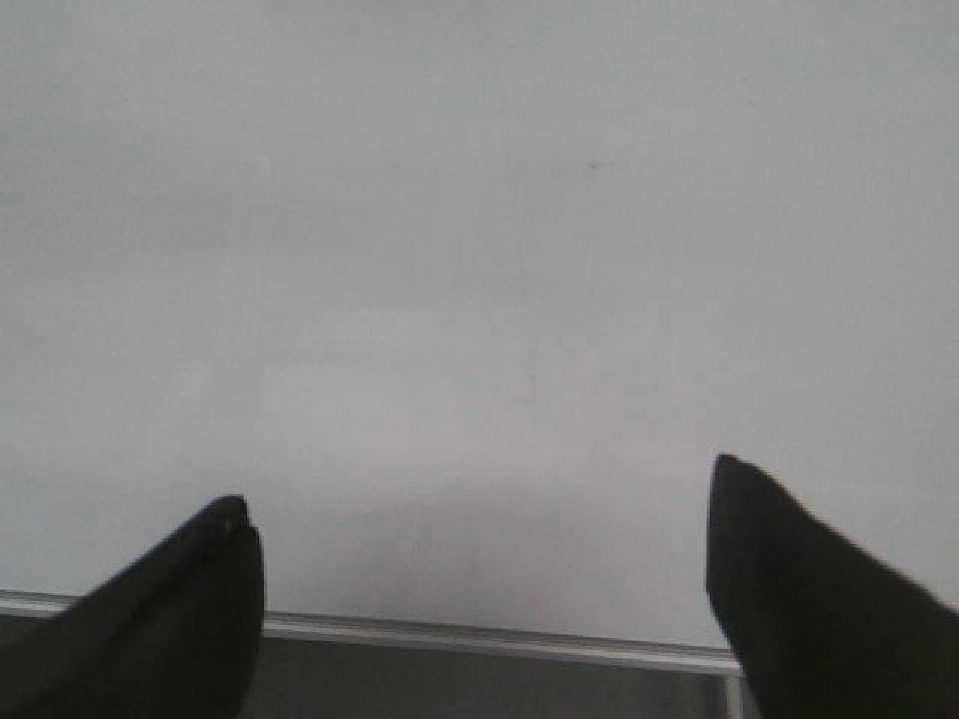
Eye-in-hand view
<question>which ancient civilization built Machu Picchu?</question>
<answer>The Inca built Machu Picchu in the 15th century.</answer>
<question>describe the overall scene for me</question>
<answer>A plain, pale grey flat surface with a few faint marks fills most of the view. A metallic strip runs along its lower edge, with a darker area below it. Two dark, blurry gripper fingers poke in from the bottom corners.</answer>
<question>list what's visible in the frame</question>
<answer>pale flat panel, metal edge strip, two dark gripper fingers</answer>
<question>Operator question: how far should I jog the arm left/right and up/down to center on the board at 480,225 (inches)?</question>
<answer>Left 0.1 in; up 0.5 in.</answer>
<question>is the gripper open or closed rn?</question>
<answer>It's open, with a wide gap between the two fingers.</answer>
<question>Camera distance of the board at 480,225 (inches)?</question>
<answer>About 11.1 in.</answer>
